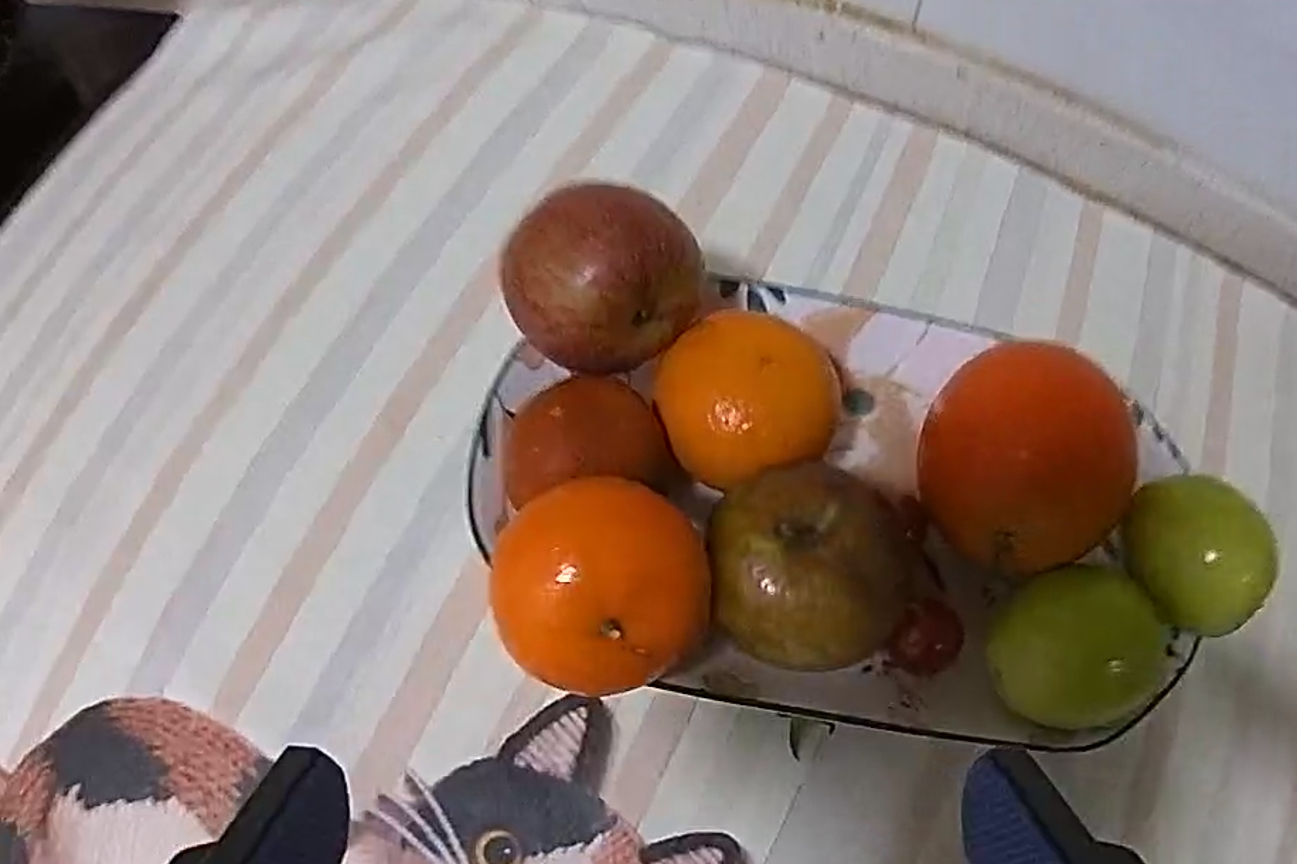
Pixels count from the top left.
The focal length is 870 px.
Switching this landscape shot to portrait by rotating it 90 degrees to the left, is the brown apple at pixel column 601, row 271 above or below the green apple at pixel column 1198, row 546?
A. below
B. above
A. below

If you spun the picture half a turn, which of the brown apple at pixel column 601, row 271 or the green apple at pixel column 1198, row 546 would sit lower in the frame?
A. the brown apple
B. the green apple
A. the brown apple

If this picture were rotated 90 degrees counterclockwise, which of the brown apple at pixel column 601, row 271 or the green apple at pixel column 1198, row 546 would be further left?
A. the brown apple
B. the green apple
A. the brown apple

